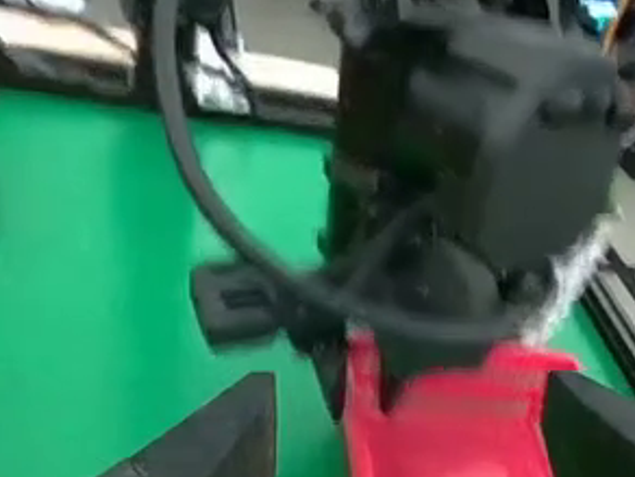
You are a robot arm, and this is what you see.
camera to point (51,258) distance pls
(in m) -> 0.473
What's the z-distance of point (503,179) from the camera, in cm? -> 22.0
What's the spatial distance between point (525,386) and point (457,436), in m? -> 0.052
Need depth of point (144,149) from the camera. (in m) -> 0.617
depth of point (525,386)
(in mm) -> 423
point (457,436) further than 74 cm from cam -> No.
